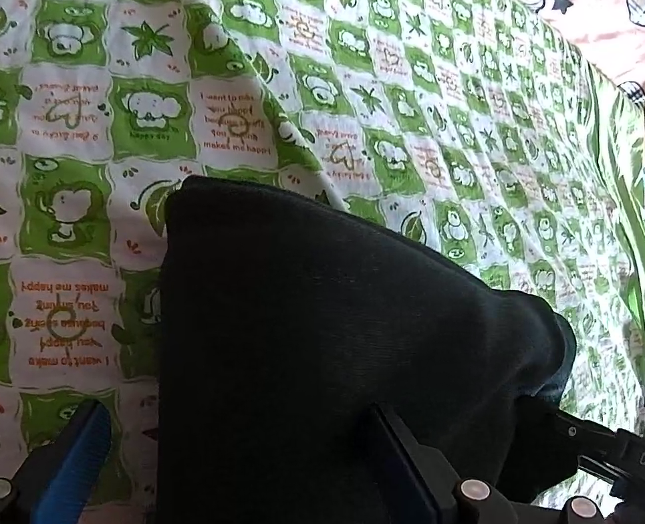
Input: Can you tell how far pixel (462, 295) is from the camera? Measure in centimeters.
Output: about 14.8 cm
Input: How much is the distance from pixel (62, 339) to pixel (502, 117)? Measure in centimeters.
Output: about 42.2 cm
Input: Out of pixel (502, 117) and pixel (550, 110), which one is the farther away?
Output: pixel (550, 110)
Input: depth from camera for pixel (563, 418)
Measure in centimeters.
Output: about 18.2 cm
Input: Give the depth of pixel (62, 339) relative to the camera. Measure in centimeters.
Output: about 12.5 cm
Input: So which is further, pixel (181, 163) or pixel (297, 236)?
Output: pixel (181, 163)
